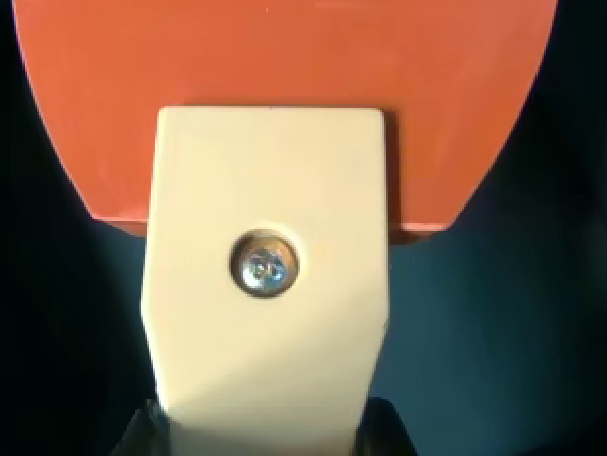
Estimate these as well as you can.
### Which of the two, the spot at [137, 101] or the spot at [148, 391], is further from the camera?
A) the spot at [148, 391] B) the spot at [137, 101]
A

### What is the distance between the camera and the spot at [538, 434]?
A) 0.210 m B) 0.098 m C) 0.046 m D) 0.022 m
A

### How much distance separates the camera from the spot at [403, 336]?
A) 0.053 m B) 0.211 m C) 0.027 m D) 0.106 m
B

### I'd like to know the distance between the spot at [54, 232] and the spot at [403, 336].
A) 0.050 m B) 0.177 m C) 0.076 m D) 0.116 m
D

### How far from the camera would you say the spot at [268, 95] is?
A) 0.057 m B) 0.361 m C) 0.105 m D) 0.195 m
C

